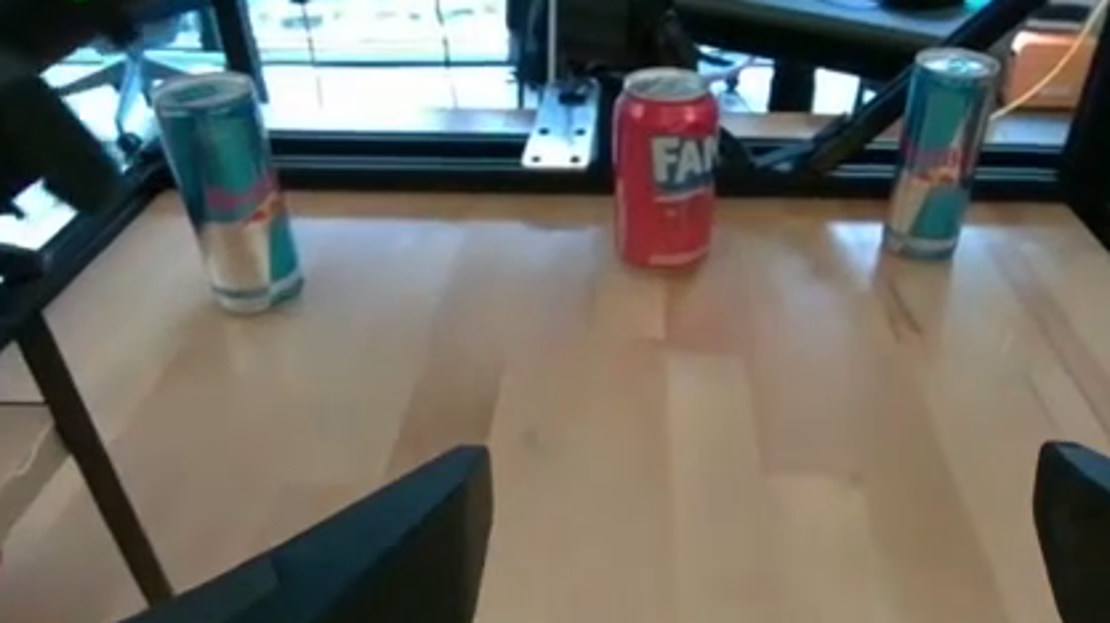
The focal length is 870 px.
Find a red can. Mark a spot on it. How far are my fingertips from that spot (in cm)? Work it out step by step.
Where the fingertips would meet: at (742, 482), depth ≈ 11.0 cm
Red can: at (664, 110), depth ≈ 51.4 cm
Forward = object depth - fingertip depth = 51.4 - 11.0 = 40.4 cm
Right of the fingertips ≈ -0.9 cm
Down from the fingertips ≈ -15.1 cm
Total distance = sqrt(forward^2 + right^2 + down^2) = sqrt(40.4^2 + (-0.9)^2 + (-15.1)^2) = 43.1 cm
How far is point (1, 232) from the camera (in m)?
0.570
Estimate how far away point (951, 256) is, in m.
0.613
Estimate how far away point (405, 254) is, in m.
0.593
